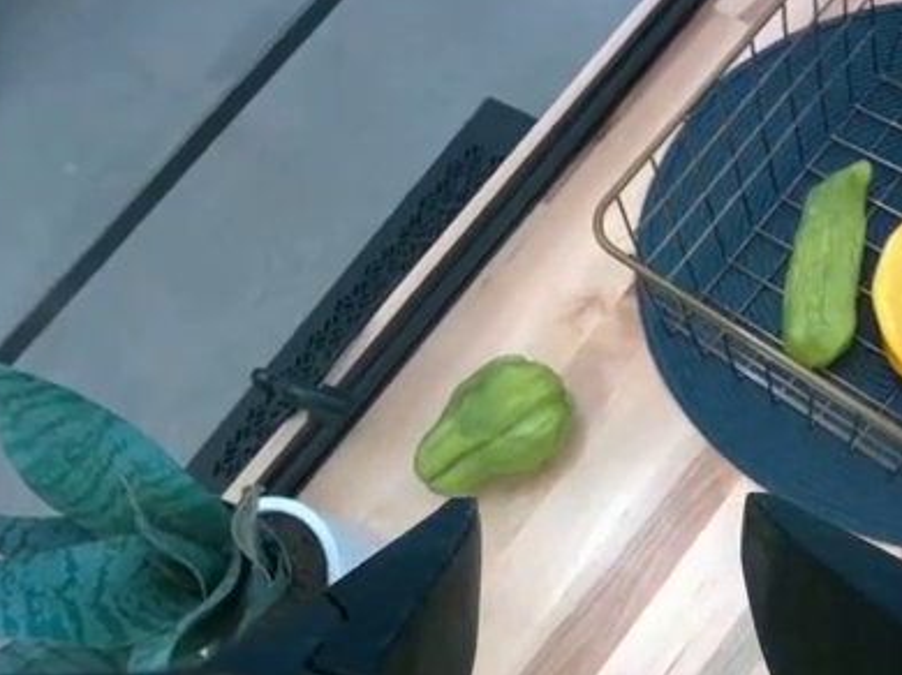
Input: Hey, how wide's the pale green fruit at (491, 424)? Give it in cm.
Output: 6.7 centimetres
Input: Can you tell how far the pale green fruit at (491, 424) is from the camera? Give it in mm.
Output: 431 millimetres
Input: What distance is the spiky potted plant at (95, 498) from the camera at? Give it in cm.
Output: 32.7 centimetres
